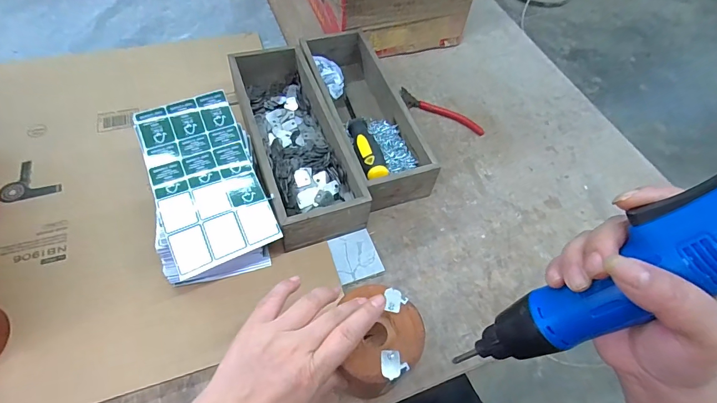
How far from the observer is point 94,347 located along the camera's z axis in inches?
14.50

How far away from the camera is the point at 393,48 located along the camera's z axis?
2.160ft

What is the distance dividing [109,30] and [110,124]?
21.4cm

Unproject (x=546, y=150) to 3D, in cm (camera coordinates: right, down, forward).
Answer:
(27.9, -7.6, 56.9)

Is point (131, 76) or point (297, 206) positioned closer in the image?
point (297, 206)

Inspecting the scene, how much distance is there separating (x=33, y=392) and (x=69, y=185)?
0.767 feet

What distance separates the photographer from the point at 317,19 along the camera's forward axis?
28.19 inches

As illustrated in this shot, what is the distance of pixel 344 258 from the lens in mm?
442

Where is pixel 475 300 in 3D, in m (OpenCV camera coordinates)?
(0.133, 0.112, 0.437)

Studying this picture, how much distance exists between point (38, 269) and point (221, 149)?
226 mm

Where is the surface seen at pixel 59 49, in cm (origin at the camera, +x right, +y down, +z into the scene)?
(-46.4, -23.5, 59.7)

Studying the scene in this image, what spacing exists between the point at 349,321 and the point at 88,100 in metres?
0.53

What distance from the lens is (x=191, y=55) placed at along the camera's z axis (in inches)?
24.50

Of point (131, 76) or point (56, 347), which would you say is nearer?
point (56, 347)

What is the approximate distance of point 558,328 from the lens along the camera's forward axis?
0.23 metres

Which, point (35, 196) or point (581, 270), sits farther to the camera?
point (35, 196)

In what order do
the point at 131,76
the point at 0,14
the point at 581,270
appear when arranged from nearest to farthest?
the point at 581,270, the point at 131,76, the point at 0,14

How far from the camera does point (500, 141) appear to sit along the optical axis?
57.1cm

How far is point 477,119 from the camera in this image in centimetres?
60.0

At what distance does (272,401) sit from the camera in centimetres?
24.6

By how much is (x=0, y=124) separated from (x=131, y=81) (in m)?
0.17

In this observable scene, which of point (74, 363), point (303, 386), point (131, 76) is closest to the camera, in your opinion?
point (303, 386)

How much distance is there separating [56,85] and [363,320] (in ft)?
1.90
